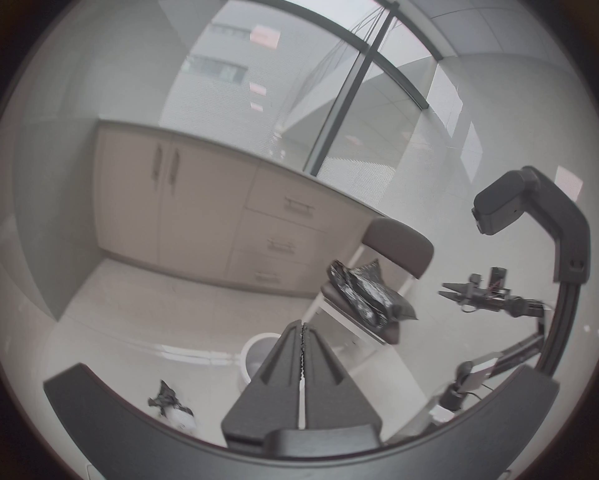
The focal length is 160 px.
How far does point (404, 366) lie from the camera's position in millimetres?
864

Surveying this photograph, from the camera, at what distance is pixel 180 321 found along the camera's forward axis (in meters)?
0.616

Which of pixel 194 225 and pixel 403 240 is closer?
pixel 194 225

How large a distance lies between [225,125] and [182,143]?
20.89 inches

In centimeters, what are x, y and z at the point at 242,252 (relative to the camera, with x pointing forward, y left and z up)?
(79.2, 28.5, -6.2)

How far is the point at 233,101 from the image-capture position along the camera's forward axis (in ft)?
2.635

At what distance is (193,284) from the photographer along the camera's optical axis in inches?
33.15

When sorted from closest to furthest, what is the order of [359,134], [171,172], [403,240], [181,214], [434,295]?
[171,172], [181,214], [403,240], [434,295], [359,134]

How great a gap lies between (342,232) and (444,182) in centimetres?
97.2

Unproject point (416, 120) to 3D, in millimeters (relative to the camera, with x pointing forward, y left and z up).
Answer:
(1141, -1159, 1178)

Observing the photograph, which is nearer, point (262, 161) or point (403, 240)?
point (262, 161)

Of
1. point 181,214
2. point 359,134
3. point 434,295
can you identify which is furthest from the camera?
point 359,134

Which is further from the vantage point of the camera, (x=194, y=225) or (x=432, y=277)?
(x=432, y=277)

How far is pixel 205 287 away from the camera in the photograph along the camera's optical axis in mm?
864

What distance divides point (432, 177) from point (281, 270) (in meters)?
1.389

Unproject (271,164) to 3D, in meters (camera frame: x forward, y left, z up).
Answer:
(0.621, 0.112, 0.309)

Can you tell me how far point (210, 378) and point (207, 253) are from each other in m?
0.565

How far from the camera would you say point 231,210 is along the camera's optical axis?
66.9cm

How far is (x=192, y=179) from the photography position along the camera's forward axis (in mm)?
559

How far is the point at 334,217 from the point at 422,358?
45.85 inches

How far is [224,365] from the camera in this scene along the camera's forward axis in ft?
1.806

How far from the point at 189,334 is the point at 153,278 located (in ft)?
1.351

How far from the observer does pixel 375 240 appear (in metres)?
0.824
